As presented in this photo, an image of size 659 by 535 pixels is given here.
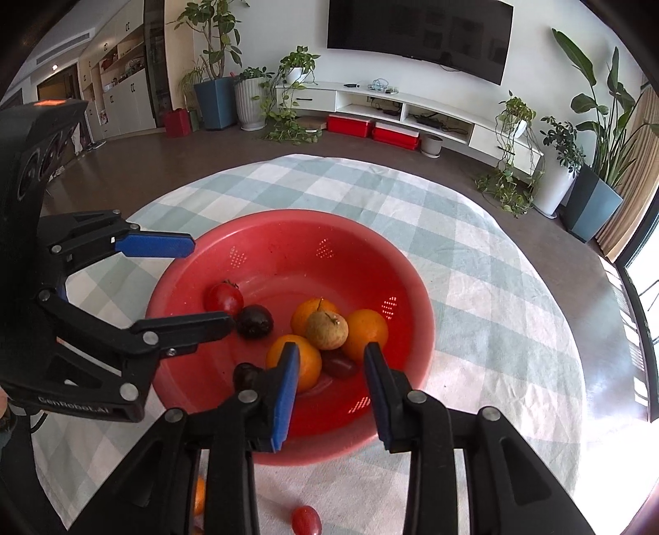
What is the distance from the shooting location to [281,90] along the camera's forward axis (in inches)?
59.09

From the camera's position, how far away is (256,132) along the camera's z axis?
1.829 metres

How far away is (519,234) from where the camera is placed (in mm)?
1136

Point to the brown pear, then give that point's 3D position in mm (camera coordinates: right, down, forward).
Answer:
[326,329], at (-2, 27, 153)

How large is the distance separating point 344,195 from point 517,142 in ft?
5.333

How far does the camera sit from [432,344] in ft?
0.461

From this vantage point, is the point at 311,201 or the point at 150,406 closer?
the point at 150,406

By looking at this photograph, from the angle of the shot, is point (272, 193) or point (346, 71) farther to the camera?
point (346, 71)

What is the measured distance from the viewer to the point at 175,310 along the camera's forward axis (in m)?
0.158

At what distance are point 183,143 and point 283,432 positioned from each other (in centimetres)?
262.8

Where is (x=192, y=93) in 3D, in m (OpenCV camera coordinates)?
(-1.455, -2.024, 1.774)

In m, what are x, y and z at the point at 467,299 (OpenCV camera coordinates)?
(0.142, 0.014, 0.234)

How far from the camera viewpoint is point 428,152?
160.6 cm

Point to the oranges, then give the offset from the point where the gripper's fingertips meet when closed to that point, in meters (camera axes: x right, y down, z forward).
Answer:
(309, 364), offset (-0.014, 0.013, 0.026)

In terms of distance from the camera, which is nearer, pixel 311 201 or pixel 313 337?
pixel 313 337

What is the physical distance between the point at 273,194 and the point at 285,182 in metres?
0.034

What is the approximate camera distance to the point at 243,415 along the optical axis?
6.8 cm

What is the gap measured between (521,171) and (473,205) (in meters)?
1.600

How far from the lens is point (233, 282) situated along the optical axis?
8.44 inches
